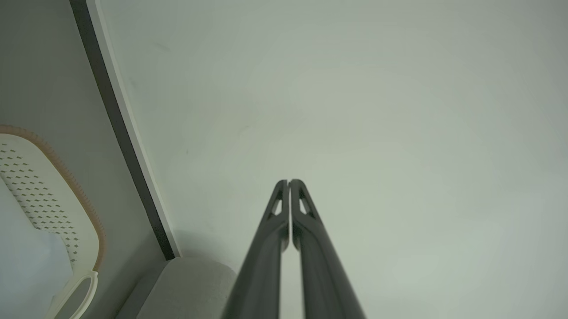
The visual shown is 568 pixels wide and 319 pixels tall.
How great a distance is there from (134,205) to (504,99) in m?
1.110

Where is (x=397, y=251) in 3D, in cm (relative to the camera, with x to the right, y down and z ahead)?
(42.7, 31.3, 80.4)

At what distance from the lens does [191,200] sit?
0.723 meters

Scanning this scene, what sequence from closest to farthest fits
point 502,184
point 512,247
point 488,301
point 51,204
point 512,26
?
point 51,204 < point 512,26 < point 502,184 < point 512,247 < point 488,301

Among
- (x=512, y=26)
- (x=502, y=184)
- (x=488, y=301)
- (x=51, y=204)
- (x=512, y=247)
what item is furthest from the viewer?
(x=488, y=301)

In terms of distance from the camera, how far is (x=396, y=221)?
73.9 cm

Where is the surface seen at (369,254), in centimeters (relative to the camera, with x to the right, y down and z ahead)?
(32.8, 33.1, 81.9)

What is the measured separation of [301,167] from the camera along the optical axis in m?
0.651

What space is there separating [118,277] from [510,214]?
1276 mm

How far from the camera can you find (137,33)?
49.2cm

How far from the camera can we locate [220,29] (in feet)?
1.594

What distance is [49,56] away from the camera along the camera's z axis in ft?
1.391

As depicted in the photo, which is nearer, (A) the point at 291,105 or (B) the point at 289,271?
(A) the point at 291,105

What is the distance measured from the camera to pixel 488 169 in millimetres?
628

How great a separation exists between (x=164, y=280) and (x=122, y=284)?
5.24 inches

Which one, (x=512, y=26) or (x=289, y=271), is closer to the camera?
(x=512, y=26)

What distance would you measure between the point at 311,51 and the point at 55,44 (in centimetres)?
56.5

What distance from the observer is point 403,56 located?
1.647 feet

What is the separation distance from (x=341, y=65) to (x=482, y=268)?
97.6cm

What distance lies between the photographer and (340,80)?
20.99 inches

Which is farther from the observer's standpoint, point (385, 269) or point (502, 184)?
point (385, 269)

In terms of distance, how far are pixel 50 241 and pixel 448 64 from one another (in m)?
0.930

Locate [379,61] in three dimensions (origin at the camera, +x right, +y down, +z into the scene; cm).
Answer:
(22.9, -25.6, 51.1)
